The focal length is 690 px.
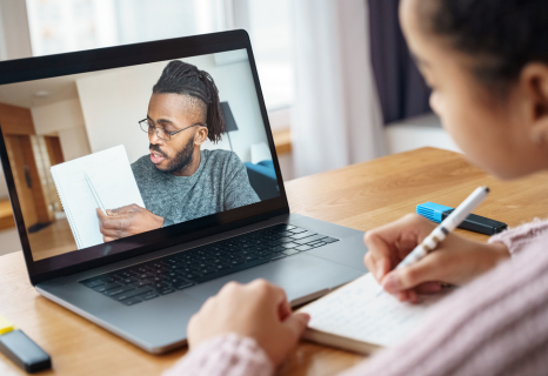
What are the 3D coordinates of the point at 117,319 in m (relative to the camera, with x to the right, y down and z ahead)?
(-0.17, 0.14, 0.76)

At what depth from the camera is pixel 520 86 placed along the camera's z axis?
49 centimetres

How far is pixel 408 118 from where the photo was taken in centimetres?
274

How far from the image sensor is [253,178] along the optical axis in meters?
1.06

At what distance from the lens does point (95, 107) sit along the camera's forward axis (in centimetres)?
94

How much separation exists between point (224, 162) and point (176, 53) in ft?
0.57

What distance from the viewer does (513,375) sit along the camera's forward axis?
0.50 metres

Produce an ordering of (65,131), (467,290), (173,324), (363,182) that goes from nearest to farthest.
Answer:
1. (467,290)
2. (173,324)
3. (65,131)
4. (363,182)

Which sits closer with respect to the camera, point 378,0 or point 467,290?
point 467,290

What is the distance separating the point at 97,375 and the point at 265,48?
1993mm

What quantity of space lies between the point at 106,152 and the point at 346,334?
435 mm

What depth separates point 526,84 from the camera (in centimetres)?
48

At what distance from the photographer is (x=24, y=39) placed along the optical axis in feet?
6.30

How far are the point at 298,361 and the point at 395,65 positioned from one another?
2.13 metres

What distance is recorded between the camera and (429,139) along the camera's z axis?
2489mm

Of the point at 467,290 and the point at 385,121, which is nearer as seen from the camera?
the point at 467,290

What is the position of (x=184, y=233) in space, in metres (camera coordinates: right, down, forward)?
(-0.13, 0.06, 0.99)

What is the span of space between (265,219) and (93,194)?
0.91 feet

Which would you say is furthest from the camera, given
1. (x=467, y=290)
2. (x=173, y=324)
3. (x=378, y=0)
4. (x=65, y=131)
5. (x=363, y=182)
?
(x=378, y=0)

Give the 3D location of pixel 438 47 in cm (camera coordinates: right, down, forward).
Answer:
(12, -11, 52)

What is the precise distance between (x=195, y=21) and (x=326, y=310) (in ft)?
5.86

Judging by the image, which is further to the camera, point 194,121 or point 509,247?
point 194,121

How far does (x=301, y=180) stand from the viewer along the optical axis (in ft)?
4.35
